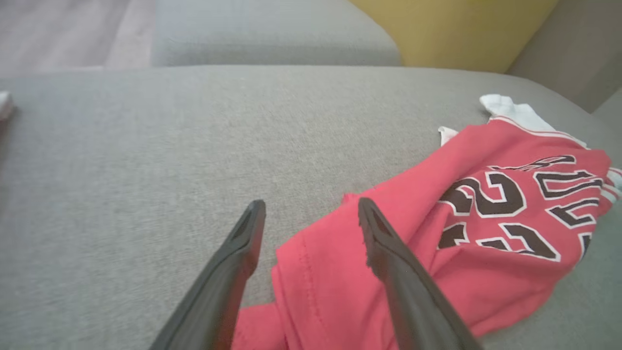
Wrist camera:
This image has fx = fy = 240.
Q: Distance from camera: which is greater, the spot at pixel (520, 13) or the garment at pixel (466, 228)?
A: I'd go with the spot at pixel (520, 13).
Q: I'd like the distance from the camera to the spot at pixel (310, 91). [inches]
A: 11.1 in.
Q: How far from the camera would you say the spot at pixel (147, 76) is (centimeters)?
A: I'd say 26.0 cm.
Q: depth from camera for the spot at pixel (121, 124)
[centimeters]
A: That's 20.2 cm.
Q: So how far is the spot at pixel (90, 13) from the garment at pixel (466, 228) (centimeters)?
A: Roughly 186.7 cm in a straight line.
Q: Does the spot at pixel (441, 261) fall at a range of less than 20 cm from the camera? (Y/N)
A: Y.
